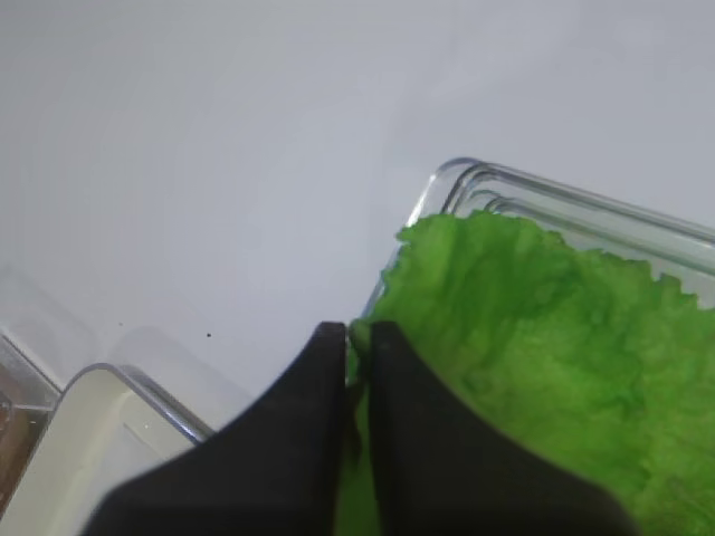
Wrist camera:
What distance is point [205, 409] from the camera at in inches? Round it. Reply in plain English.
Somewhere near 11 in.
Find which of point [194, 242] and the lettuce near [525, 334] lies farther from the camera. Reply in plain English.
I'd go with point [194, 242].
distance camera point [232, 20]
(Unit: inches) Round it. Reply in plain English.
Looks like 14 in.
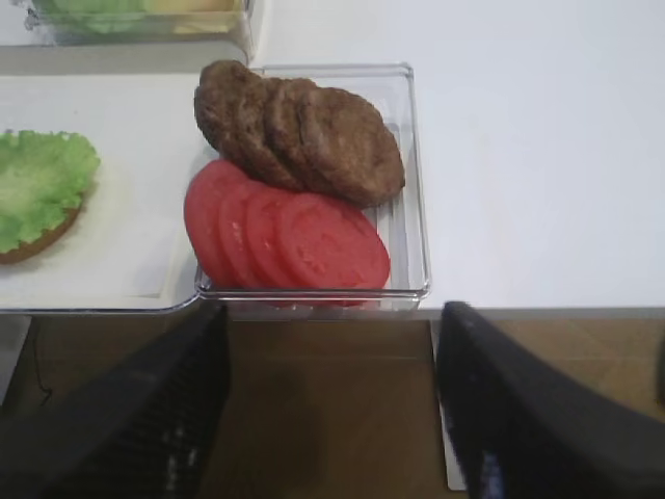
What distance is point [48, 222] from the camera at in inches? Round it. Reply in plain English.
Somewhere near 14 in.
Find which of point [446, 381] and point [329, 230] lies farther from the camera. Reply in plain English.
I'd go with point [329, 230].
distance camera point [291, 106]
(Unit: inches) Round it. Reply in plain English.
Looks like 14 in.
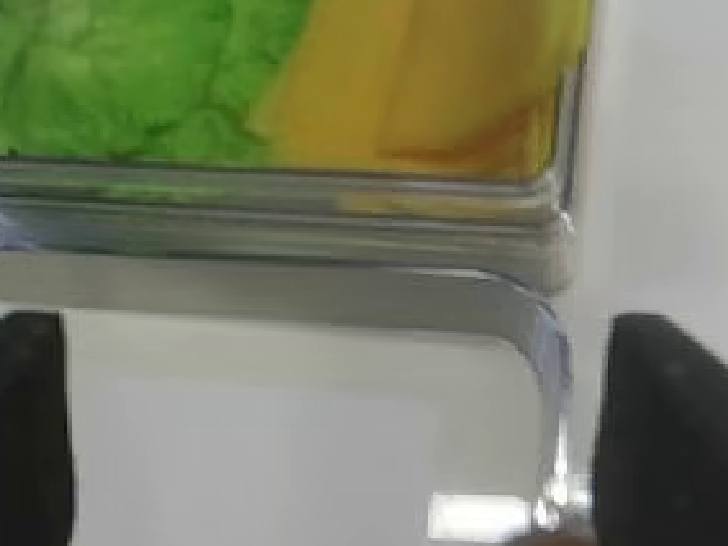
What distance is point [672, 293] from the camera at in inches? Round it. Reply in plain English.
Somewhere near 14 in.
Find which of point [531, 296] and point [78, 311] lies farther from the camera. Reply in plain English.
I'd go with point [78, 311].
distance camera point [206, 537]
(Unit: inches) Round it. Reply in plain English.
Looks like 14 in.
